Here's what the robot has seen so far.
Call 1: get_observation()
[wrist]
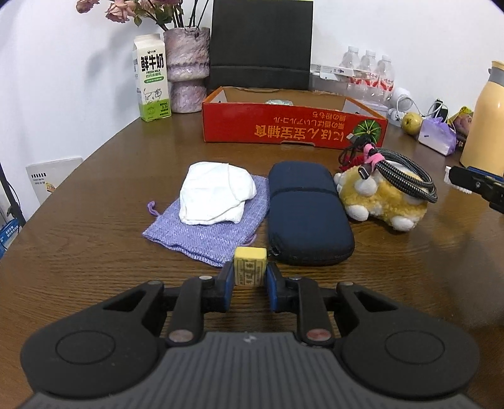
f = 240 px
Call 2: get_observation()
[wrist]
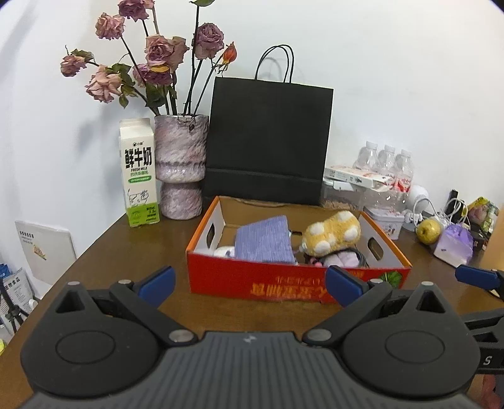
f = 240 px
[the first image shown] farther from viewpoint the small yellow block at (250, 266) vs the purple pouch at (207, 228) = the purple pouch
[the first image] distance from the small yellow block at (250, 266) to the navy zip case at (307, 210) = 78 millimeters
